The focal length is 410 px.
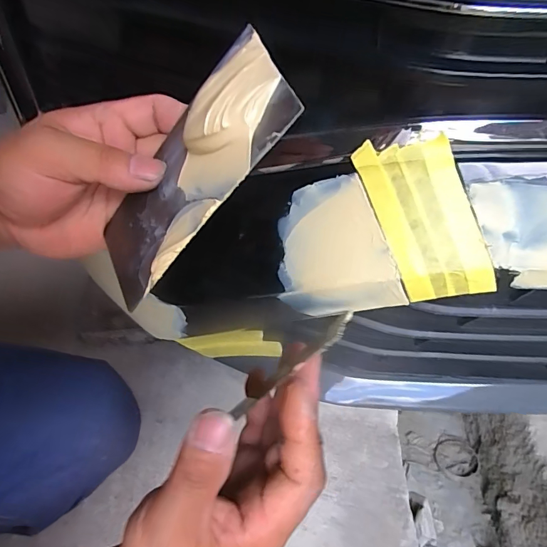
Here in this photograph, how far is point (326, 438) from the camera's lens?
0.682 meters

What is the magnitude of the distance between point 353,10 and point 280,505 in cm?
22.9

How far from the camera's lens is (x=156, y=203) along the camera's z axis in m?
0.218

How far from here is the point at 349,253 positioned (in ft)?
0.877

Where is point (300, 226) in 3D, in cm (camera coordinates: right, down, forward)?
(1.8, -3.1, 28.1)

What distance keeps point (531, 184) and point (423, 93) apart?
8.1 centimetres

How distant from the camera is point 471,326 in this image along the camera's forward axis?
0.314 m

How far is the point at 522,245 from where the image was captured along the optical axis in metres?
0.240

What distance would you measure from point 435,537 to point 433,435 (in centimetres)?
21.5

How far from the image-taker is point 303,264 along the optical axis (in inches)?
11.13

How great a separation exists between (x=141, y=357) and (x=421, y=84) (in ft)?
2.325

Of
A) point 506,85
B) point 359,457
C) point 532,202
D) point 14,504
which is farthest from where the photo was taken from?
point 359,457

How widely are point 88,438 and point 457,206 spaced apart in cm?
35.4

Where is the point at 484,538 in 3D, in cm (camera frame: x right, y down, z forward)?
(38.6, 48.7, 71.6)

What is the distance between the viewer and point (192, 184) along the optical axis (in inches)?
8.03

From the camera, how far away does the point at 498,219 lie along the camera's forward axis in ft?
0.786

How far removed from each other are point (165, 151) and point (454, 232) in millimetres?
171

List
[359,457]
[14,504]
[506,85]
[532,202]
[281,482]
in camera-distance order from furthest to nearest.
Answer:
[359,457], [14,504], [532,202], [506,85], [281,482]

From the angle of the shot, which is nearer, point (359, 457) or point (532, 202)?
point (532, 202)

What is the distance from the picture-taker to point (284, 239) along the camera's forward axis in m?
0.286

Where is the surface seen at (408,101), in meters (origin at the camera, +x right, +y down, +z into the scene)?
(0.072, -0.091, 0.229)
